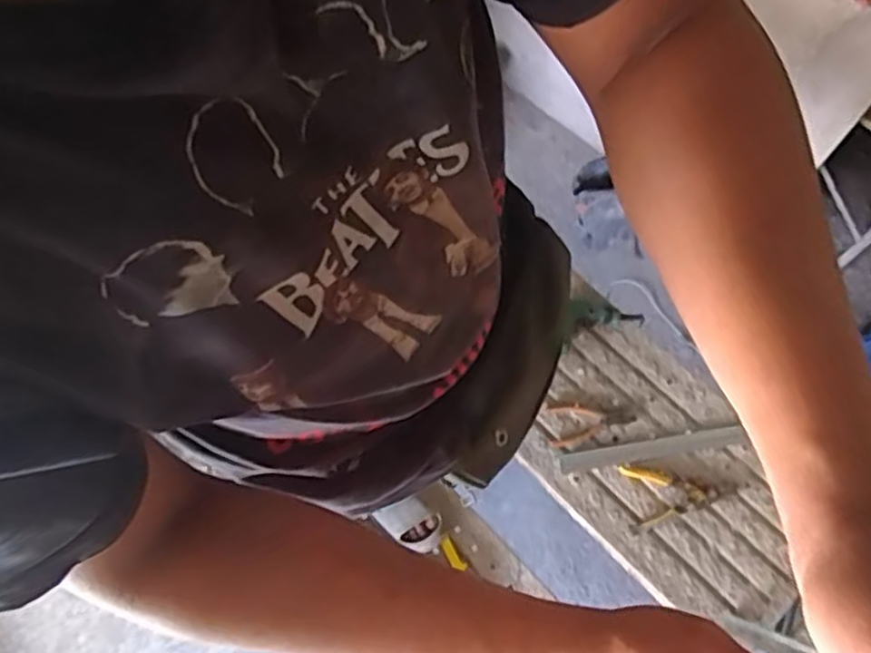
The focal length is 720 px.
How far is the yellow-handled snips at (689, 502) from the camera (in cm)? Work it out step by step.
Edge pixels: (617, 467), (736, 489)
True size across the line of sight ≈ 24.4 cm
Size in the image = √((736 - 617)² + (489 - 467)²) = 121 px
Depth = focal length · true size / size in the image = 720 · 24.4 / 121 = 145.2 cm
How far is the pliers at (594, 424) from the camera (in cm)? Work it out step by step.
Edge pixels: (546, 408), (636, 420)
True size across the line of sight ≈ 19.1 cm
Size in the image = √((636 - 546)² + (420 - 408)²) = 91 px
Depth = focal length · true size / size in the image = 720 · 19.1 / 91 = 151.1 cm
